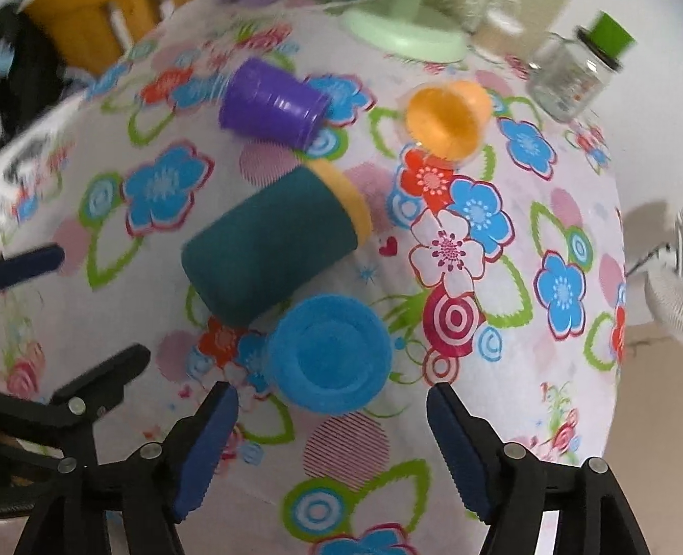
### How far does the camera sit from the blue cup at (330, 355) (mm)? A rough figure will do.
133 mm.

### How far does the camera sit from the spot at (399, 530) (mm)? A rough figure will do.
178 mm.

### How far does the camera sit from the spot at (239, 312) (mm)? A rough figure will do.
175 mm.

### How far does the camera sit from the spot at (395, 517) (mm)? A rough figure will do.
181 mm.

### How far does the camera sit from the spot at (254, 233) (mm)? A rough figure will do.
171 mm.

### How far does the camera sit from the spot at (506, 298) (mm)? A rough figure will do.
237 mm.

### What depth does the camera see the spot at (354, 462) at (mm)? A rough figure will do.
191 mm.

### Please report the distance between the lens and the spot at (150, 256). (in mm) A rough figure will do.
214 mm.

